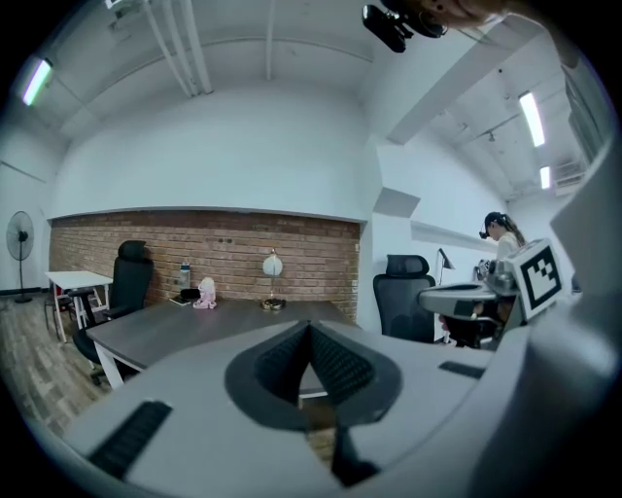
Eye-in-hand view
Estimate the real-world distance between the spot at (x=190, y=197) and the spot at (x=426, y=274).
184.5 cm
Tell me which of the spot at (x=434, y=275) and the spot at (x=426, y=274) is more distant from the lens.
the spot at (x=434, y=275)
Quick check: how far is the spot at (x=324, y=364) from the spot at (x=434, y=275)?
197.1 cm
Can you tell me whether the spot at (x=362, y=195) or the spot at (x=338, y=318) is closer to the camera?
the spot at (x=338, y=318)
